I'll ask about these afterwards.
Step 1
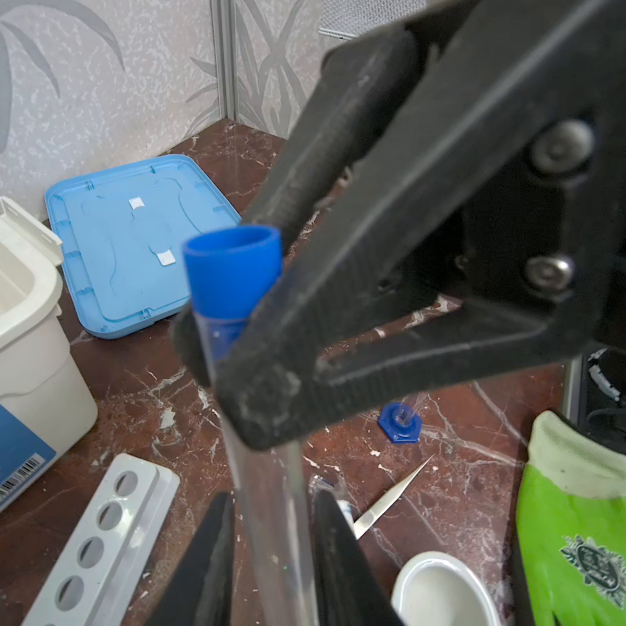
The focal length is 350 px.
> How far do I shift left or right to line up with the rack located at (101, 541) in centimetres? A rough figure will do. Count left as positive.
+12
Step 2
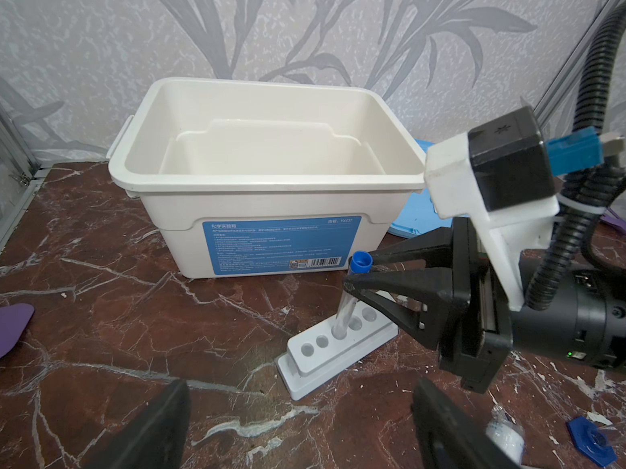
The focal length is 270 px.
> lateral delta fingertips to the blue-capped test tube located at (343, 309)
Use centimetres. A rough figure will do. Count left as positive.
-4
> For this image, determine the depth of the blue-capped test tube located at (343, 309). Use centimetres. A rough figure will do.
26
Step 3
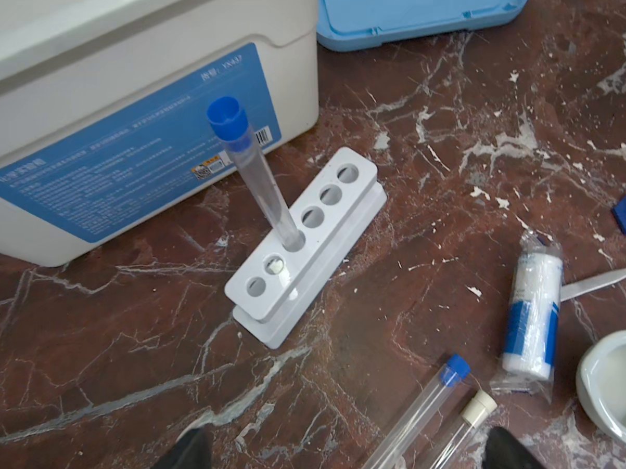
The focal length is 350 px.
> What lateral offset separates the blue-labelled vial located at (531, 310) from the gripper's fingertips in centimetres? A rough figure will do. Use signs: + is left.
-13
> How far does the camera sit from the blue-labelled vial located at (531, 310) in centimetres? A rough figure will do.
25
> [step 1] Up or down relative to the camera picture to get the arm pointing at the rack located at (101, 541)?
down
